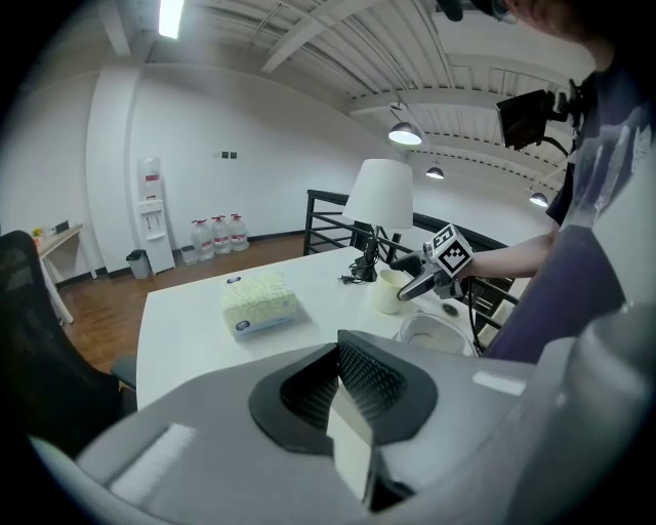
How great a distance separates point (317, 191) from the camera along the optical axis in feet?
4.560

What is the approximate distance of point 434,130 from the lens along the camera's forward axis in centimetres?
232.1

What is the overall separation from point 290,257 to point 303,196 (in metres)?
1.192

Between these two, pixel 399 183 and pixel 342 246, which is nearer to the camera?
pixel 399 183

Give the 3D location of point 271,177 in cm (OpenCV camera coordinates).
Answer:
(-95.1, -127.3, 216.0)

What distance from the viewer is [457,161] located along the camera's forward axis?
113.86 inches

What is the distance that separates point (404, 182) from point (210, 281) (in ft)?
1.938

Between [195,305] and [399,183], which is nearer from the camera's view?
[195,305]

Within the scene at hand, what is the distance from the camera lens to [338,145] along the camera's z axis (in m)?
2.608

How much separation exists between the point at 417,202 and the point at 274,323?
461.8 cm

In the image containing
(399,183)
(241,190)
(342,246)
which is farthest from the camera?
(241,190)

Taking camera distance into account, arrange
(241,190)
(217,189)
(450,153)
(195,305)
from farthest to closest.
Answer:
(450,153) → (241,190) → (217,189) → (195,305)

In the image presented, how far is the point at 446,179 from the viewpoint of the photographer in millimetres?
3208

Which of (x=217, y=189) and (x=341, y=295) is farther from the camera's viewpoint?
(x=217, y=189)

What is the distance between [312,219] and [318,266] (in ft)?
3.635

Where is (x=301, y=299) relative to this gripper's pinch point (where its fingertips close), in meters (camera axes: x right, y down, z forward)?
(-0.085, 0.049, 0.271)

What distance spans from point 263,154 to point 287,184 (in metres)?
0.599

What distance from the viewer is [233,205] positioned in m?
1.973

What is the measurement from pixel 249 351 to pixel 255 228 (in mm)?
2455

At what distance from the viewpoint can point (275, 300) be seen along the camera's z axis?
0.871ft

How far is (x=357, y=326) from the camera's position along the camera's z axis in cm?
33.1

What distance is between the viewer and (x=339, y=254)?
675 millimetres

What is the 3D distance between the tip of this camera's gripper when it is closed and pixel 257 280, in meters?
0.238

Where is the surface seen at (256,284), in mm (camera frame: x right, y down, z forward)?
(-145, 48, 278)

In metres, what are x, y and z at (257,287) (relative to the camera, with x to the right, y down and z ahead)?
(-0.139, 0.053, 0.272)

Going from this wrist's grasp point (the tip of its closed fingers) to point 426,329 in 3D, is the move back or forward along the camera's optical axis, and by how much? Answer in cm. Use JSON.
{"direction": "forward", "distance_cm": 12.7}

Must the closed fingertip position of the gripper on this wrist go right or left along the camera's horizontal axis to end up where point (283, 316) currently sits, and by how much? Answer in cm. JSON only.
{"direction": "left", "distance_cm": 10.5}
